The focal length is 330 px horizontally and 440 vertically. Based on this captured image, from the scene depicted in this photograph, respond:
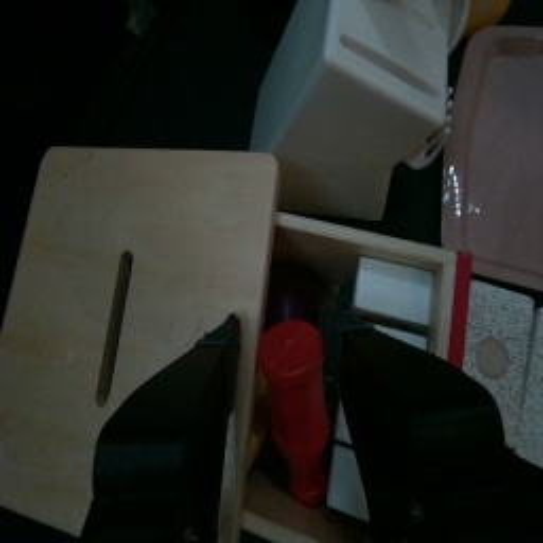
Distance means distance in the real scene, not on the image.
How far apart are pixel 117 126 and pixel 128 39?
67 mm

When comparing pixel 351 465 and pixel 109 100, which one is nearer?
pixel 351 465

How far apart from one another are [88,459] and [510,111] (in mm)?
319

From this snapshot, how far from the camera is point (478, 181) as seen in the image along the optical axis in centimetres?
24.1

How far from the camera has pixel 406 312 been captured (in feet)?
0.547

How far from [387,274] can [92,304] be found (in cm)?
15.2

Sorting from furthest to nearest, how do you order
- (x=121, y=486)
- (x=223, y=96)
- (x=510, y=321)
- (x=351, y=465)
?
(x=223, y=96)
(x=510, y=321)
(x=351, y=465)
(x=121, y=486)

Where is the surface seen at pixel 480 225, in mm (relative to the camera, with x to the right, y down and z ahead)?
(148, -26, 236)

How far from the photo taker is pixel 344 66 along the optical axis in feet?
0.487

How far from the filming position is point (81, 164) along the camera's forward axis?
18.6cm

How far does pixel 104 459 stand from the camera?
69 mm

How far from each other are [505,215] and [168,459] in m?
0.256

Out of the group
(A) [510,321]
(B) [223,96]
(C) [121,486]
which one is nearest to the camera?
(C) [121,486]

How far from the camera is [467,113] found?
247mm

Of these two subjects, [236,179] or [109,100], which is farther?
[109,100]

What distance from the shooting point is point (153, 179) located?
0.177 metres

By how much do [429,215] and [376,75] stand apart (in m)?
0.120

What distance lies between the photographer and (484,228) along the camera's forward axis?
23.5 centimetres

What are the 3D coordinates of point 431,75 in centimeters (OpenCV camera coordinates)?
(7.8, -7.3, 16.2)

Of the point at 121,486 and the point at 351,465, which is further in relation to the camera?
the point at 351,465

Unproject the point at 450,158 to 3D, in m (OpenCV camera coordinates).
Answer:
(0.132, -0.065, 0.245)

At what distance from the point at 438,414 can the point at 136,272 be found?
14.5 cm

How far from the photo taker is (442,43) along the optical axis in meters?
0.167
